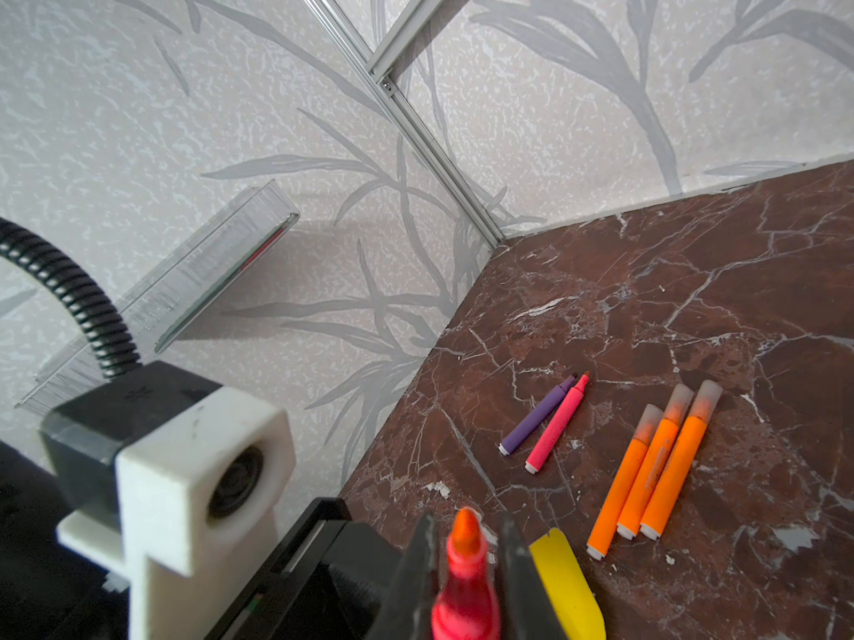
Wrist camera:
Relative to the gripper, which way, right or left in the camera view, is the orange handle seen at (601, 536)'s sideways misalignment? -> right
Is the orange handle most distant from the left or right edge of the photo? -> left
